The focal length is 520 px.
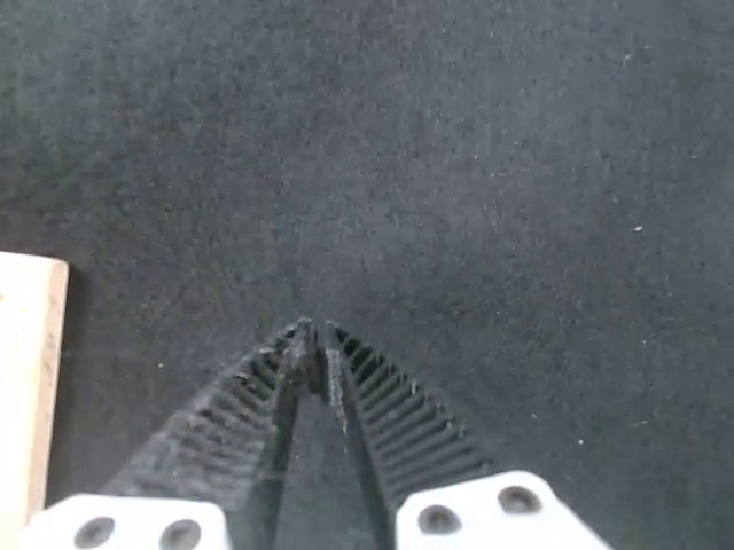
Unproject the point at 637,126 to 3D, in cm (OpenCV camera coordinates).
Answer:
(7.7, -3.9, 14.6)

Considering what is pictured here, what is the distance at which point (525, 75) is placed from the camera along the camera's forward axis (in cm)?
14.4

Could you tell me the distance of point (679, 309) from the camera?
0.148 meters

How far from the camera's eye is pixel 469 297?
0.474 feet

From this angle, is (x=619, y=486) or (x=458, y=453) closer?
(x=458, y=453)

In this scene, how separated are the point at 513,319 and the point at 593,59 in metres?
0.075

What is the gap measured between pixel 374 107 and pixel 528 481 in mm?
100

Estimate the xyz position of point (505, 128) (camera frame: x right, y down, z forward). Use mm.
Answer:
(40, -37, 144)

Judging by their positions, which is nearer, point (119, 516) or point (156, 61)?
point (119, 516)

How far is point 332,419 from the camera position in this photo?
0.469 feet

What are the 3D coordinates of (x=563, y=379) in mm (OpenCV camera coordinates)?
(57, 32, 147)

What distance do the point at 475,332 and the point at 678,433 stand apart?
0.066m

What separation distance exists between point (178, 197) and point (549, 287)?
10.4 centimetres

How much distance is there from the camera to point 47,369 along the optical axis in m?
0.136

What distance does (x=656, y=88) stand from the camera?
0.146m

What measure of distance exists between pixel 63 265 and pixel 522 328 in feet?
0.406

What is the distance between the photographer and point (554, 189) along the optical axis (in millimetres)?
145

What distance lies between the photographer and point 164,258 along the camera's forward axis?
5.48 inches

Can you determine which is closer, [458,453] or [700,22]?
[458,453]

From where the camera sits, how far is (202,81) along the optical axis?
0.455ft

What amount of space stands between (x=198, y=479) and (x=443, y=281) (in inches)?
3.34
